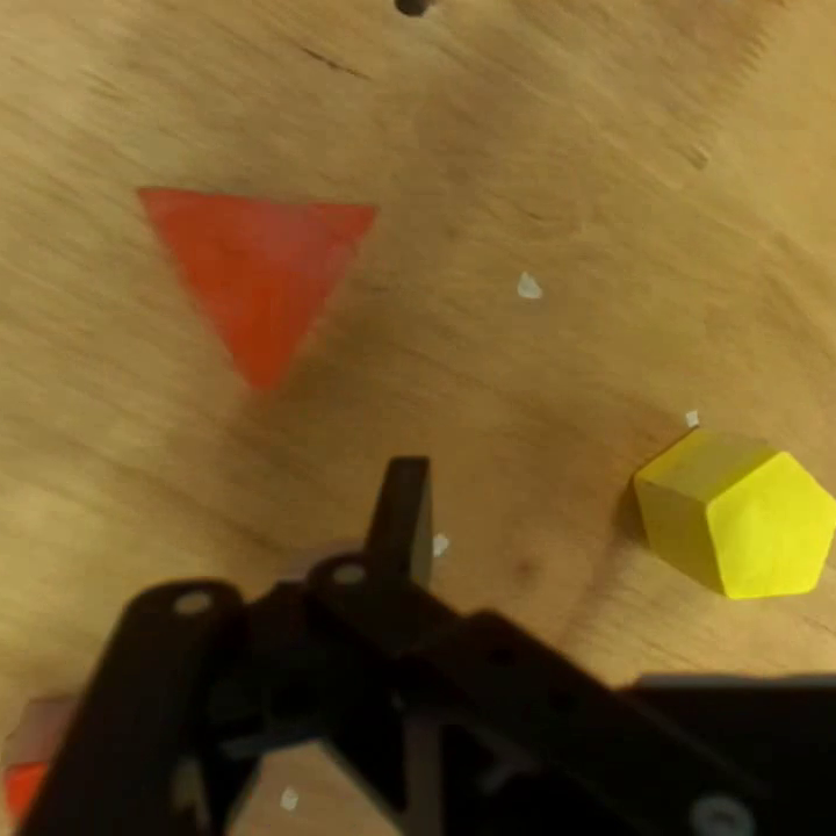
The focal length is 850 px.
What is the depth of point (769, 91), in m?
0.247
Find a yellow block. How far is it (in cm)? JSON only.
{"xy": [750, 521], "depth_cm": 21.5}
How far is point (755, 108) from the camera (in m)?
0.246
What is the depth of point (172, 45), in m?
0.202
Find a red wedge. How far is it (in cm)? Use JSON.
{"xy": [264, 274], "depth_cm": 20.9}
